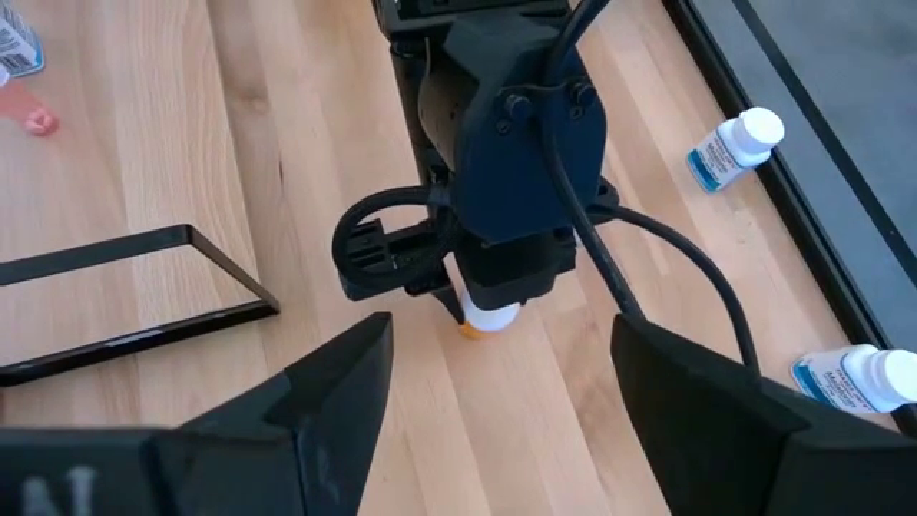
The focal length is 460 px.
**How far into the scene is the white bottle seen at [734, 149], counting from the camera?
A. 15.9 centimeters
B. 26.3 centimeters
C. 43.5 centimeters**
C.

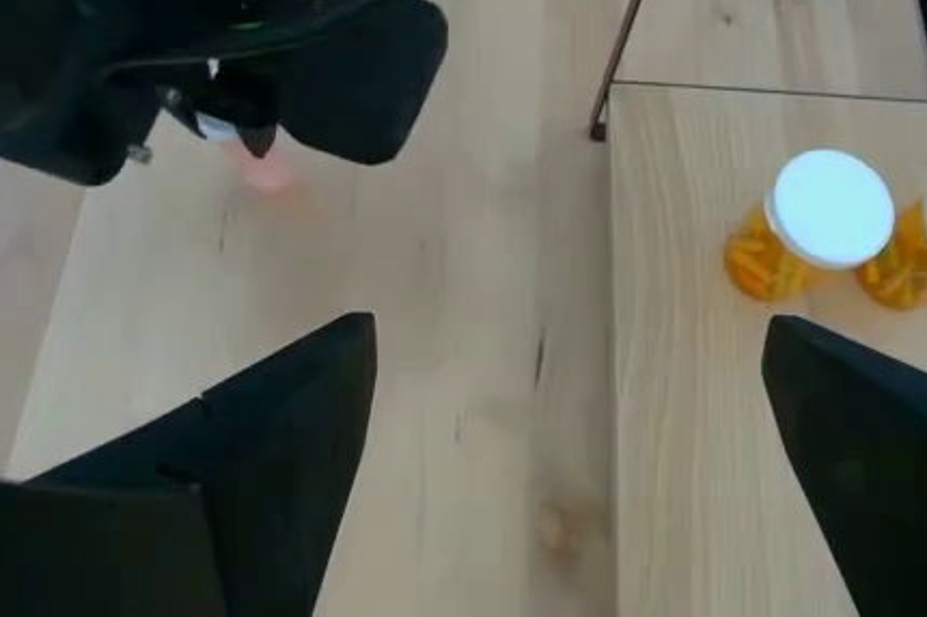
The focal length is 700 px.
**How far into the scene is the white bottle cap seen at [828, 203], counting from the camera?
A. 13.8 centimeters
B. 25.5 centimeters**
B.

